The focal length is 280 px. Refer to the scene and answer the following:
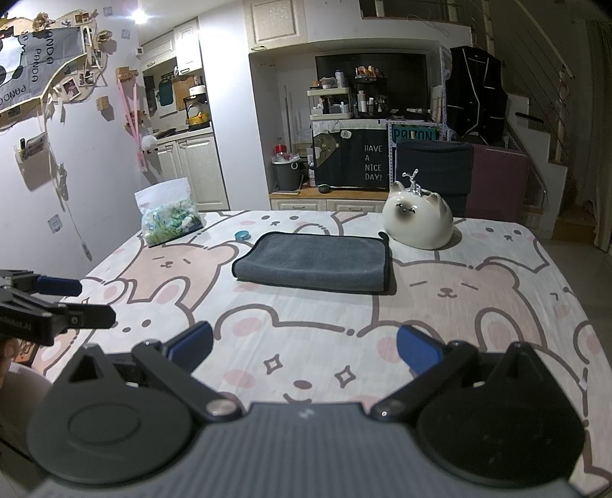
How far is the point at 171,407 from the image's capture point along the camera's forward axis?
5.2 centimetres

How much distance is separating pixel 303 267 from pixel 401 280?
0.608 feet

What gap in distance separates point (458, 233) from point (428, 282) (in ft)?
0.731

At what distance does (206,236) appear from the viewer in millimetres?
737

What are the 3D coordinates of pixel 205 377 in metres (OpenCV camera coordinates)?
(-0.143, 0.165, 0.361)

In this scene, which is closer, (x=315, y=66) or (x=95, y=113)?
(x=95, y=113)

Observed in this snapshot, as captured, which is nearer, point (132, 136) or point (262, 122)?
point (132, 136)

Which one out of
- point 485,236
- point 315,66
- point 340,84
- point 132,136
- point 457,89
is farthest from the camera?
point 315,66

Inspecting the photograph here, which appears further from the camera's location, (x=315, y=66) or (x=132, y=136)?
(x=315, y=66)

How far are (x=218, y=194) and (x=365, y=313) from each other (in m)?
2.436

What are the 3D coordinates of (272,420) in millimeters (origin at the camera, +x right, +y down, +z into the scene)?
(-7, 33, 52)

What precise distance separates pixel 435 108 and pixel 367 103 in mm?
554

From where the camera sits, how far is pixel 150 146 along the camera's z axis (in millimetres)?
1096

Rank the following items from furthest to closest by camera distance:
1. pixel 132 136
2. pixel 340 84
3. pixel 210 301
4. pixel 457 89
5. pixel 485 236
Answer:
pixel 340 84
pixel 457 89
pixel 132 136
pixel 485 236
pixel 210 301

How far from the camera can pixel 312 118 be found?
2.044 metres

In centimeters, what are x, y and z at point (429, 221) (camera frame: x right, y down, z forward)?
(25.3, -8.0, 54.2)

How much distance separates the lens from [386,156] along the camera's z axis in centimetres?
204.0

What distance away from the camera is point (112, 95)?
854 mm

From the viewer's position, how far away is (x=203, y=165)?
7.952ft

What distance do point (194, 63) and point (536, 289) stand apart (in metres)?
2.682

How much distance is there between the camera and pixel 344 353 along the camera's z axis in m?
0.380

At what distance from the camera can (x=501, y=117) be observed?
1470 millimetres

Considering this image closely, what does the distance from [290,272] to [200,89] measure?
234.7 centimetres
